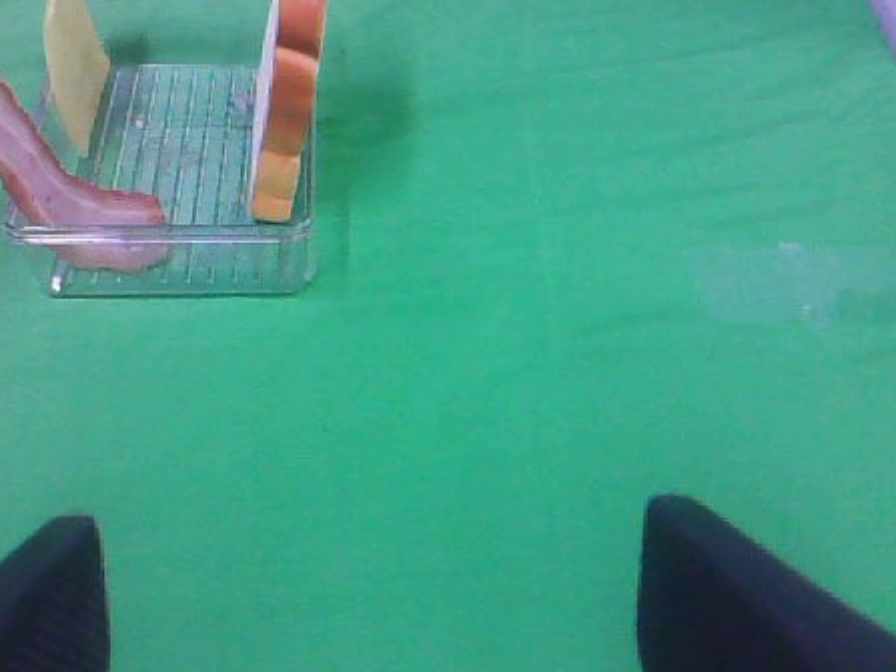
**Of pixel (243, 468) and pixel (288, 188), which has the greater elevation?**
pixel (288, 188)

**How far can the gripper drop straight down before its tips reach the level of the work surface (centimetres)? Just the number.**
24.1

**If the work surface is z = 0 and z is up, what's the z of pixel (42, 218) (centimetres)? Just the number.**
3.6

